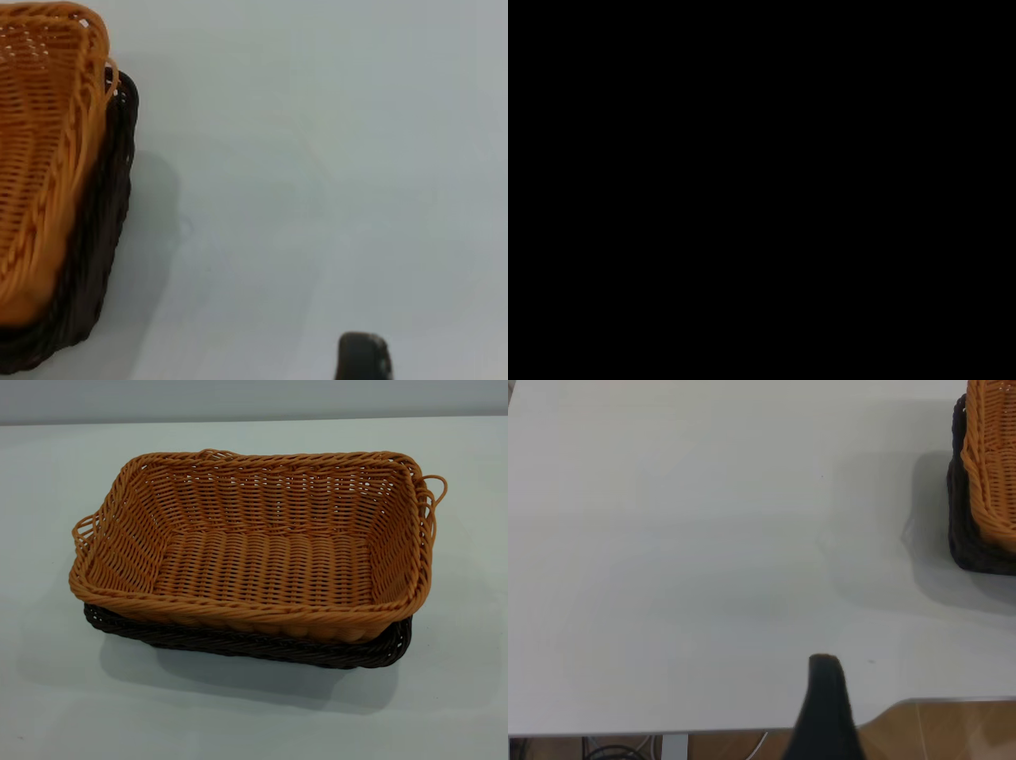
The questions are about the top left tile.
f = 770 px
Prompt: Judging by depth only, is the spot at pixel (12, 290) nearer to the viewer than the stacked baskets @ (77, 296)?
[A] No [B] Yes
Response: B

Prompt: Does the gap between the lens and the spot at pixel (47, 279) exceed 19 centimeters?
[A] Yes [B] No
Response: A

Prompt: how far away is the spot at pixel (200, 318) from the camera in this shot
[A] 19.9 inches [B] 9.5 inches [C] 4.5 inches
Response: A

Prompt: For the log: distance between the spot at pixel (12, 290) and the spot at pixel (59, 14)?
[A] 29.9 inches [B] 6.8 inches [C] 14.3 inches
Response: B

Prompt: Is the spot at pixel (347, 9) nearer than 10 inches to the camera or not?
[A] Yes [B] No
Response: B

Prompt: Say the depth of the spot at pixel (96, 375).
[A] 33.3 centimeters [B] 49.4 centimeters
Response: B

